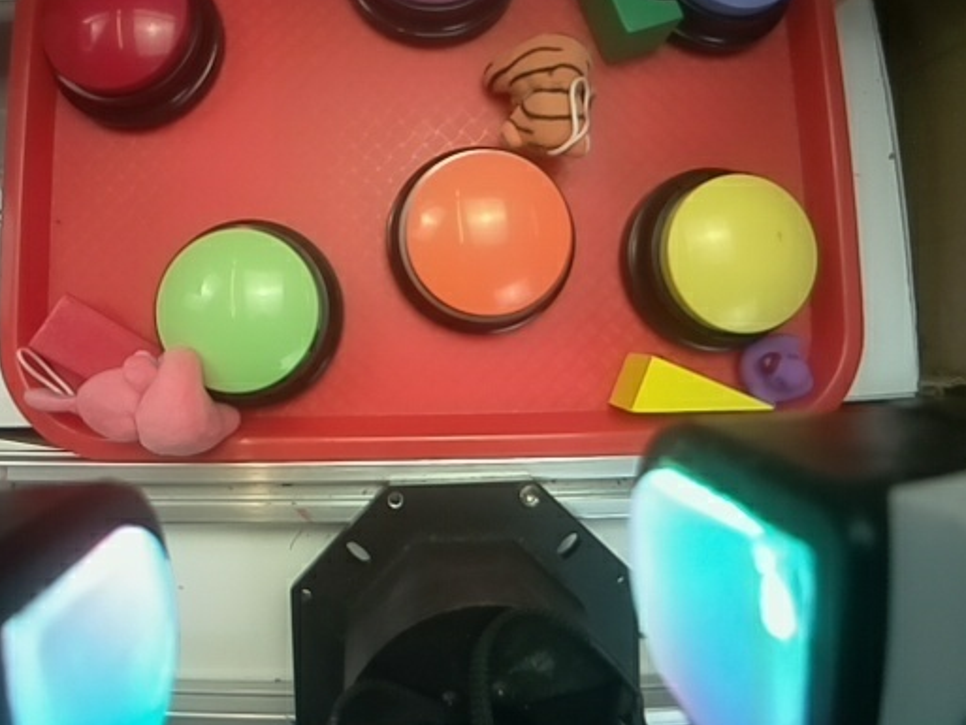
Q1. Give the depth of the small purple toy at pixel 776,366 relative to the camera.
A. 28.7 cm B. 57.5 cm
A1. A

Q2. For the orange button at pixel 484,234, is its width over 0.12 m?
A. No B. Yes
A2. A

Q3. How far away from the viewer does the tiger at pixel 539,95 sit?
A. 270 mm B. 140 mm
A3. A

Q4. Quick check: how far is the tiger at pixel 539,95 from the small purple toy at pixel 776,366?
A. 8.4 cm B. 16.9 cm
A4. B

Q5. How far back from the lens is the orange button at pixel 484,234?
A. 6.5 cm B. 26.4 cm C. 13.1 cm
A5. B

